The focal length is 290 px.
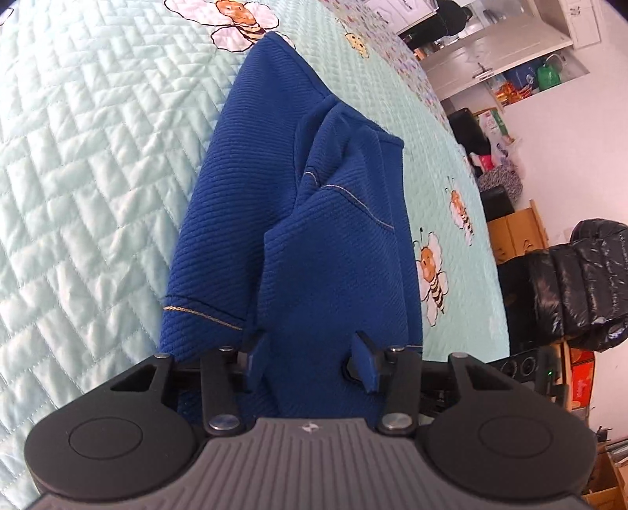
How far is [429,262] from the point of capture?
357 mm

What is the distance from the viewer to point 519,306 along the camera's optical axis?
94.9 centimetres

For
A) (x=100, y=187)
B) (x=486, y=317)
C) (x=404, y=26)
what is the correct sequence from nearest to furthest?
(x=100, y=187) → (x=486, y=317) → (x=404, y=26)

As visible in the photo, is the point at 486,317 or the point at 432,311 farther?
the point at 486,317

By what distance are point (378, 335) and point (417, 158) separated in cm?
40.0

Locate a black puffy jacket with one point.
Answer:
(581, 281)

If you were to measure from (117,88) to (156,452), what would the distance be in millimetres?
191

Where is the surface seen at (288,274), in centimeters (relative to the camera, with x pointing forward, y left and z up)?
(15.8, 1.1, -0.5)

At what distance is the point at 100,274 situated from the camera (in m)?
0.106

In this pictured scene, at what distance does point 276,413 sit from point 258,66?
250 mm

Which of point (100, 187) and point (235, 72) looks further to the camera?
point (235, 72)

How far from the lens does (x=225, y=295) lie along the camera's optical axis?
13.4cm

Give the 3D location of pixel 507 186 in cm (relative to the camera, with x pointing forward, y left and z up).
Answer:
(143.4, -121.4, 48.6)

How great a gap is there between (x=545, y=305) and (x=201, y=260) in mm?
1169

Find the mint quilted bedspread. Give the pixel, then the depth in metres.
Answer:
(85, 164), 0.109 metres

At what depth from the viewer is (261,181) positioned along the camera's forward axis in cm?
16.9

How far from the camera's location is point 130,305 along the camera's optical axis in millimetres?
113

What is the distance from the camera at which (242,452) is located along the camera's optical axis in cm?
5.2

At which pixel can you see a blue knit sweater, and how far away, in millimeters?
(314, 219), 173 millimeters

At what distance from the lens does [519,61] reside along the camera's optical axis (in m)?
1.466
